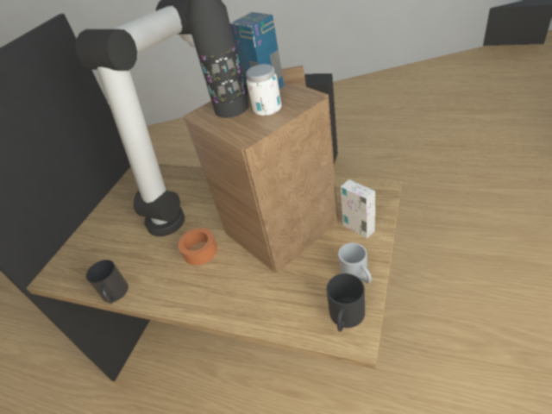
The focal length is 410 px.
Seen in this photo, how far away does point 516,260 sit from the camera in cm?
184.5

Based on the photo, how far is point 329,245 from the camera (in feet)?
3.974

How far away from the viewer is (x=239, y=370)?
1.676 meters

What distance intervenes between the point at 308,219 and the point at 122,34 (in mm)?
683

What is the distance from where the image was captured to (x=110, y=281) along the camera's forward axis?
1.140 meters

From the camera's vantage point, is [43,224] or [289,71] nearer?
[289,71]

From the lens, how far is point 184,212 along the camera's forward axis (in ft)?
4.677

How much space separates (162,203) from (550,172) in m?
2.072

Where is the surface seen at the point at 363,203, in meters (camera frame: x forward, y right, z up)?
(1.121, 0.241, 0.008)

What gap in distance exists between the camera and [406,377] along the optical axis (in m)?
1.549

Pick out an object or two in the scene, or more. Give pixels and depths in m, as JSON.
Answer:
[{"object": "mug", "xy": [354, 256], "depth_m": 1.129}, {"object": "jar", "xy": [263, 90], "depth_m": 0.914}, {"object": "box", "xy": [358, 208], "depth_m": 1.150}]

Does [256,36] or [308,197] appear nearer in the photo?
[256,36]

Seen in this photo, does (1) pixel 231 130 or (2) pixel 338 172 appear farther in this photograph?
(2) pixel 338 172

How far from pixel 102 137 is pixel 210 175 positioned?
0.652m

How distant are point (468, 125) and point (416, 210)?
34.44 inches

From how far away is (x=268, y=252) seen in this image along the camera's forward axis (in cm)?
111.0

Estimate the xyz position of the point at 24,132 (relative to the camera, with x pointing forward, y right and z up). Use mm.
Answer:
(1226, -758, 225)

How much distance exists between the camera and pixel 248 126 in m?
0.943
